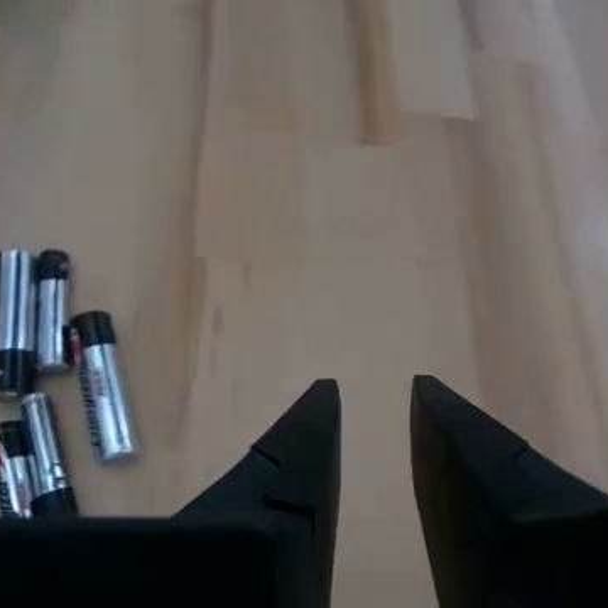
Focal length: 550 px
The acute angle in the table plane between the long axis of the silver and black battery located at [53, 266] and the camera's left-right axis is 81°.
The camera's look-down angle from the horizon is 62°.
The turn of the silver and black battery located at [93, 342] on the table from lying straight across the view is 70°.
